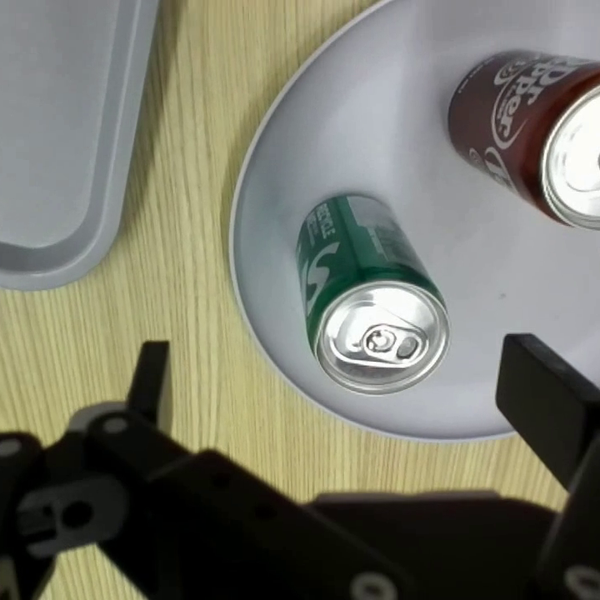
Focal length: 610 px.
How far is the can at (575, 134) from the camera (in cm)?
21.2
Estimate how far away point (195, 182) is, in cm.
32.7
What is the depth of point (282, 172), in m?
0.32
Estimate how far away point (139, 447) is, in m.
0.10
